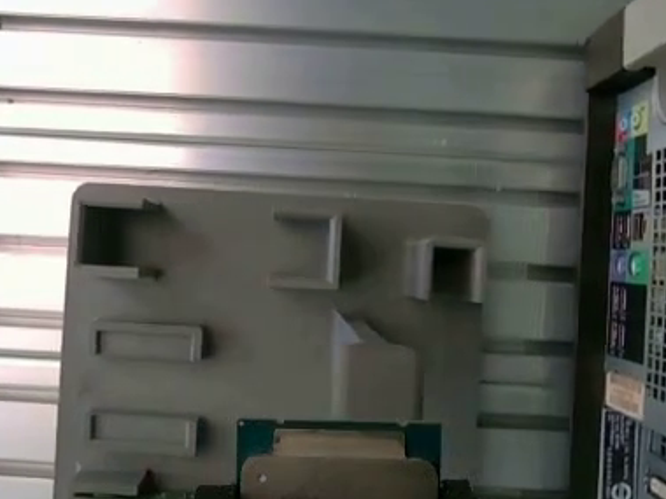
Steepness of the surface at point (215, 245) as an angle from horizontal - 1°
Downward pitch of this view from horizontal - 87°
